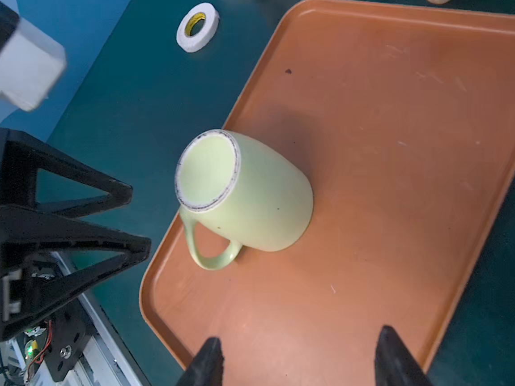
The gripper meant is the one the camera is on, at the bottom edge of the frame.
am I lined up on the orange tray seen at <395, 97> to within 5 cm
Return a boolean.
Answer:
false
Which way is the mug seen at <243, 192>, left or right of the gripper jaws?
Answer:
left
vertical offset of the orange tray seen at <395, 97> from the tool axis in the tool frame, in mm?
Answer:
up: 30 mm
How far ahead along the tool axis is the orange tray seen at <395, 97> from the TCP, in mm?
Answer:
219 mm
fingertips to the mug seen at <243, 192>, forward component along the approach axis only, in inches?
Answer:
5.2 in
